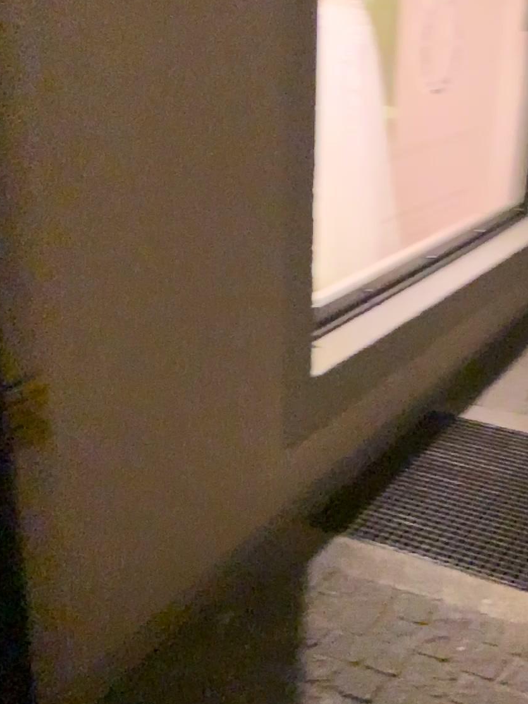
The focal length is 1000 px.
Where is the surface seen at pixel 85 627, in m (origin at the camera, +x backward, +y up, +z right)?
(-2.05, -0.56, -0.36)

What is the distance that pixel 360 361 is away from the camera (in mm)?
3112

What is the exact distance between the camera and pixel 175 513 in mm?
2276

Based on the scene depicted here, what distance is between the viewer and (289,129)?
2447 millimetres

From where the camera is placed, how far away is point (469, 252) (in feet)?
13.4

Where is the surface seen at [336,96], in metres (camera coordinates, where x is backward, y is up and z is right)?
(-4.54, 1.14, 0.33)

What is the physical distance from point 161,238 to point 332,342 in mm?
1039

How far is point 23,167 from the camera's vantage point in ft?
5.51

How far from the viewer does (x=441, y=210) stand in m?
4.18

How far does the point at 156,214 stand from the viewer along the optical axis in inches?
79.7

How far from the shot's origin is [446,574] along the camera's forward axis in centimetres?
248

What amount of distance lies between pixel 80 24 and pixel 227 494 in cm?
119

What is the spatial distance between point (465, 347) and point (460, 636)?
5.91 feet

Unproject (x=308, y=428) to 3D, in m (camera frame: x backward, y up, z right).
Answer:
(-2.88, -0.22, 0.13)

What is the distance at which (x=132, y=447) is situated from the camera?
2.09 m
